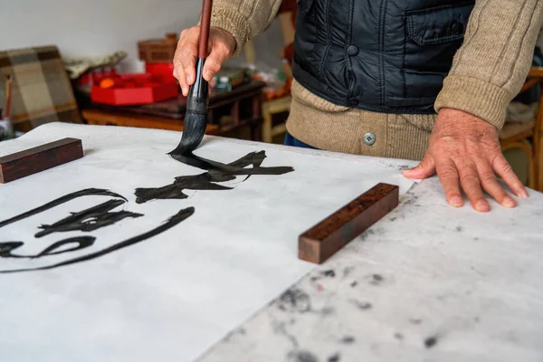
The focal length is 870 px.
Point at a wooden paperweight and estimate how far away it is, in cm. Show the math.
Pixel: (347, 223)
Endpoints: (299, 257), (398, 187)
Size in the image = sqrt((398 - 299)^2 + (257 - 187)^2) = 121 px
Actual size ≈ 15.9 cm
Distance from the camera = focal length * actual size / size in the image = 870 * 15.9 / 121 = 114.3 cm
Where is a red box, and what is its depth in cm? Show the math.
Pixel: (134, 90)
Endpoints: (90, 92), (178, 87)
Size in the image = sqrt((178 - 90)^2 + (92 - 87)^2) = 88 px
Actual size ≈ 26.2 cm
Distance from the camera = focal length * actual size / size in the image = 870 * 26.2 / 88 = 259.0 cm
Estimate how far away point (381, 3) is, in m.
1.531
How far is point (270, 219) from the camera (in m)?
1.213
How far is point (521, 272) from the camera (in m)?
1.082
